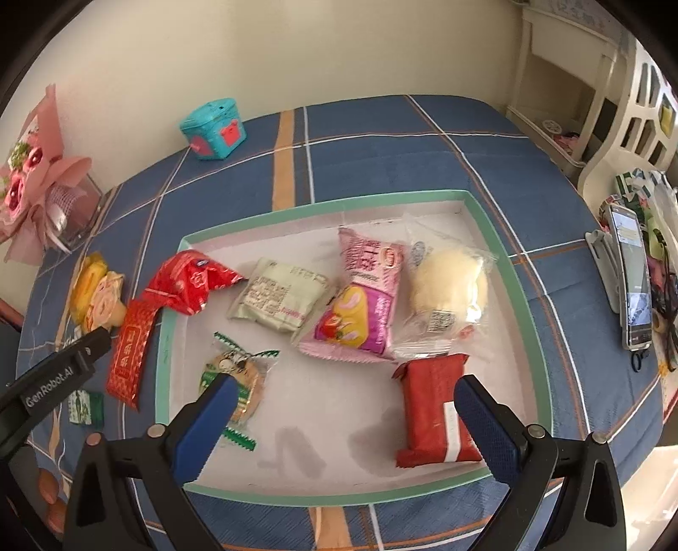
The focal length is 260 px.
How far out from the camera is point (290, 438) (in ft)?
0.547

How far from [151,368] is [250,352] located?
0.119 m

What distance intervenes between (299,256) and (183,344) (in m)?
0.137

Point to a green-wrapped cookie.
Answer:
(237, 377)

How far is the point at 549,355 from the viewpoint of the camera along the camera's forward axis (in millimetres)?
168

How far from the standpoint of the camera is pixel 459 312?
15.1 cm

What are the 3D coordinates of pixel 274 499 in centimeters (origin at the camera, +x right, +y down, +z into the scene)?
(-4.5, 13.0, 12.8)

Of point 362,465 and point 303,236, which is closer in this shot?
point 362,465

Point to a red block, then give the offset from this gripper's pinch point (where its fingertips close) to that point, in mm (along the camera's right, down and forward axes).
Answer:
(432, 416), offset (54, 35, 12)

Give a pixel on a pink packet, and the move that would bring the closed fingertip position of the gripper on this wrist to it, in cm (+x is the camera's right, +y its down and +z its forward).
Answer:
(365, 297), offset (1.3, -3.7, 3.5)

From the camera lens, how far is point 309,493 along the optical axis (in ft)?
0.481

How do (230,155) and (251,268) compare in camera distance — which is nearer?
(251,268)

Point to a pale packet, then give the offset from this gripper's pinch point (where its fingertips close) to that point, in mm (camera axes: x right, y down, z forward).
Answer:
(280, 295), offset (-49, -39, 65)

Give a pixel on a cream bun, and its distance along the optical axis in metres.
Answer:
(449, 284), 0.153 metres

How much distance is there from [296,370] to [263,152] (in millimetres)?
304

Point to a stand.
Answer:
[605, 265]

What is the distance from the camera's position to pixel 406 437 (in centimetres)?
16.0

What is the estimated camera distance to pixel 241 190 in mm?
285

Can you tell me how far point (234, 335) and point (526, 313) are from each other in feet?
0.770

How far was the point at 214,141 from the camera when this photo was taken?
30.3 cm

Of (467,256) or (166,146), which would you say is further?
(166,146)

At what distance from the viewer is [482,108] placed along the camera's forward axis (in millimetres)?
360

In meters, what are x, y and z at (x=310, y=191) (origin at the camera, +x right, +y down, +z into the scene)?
(-0.036, -0.119, 0.271)
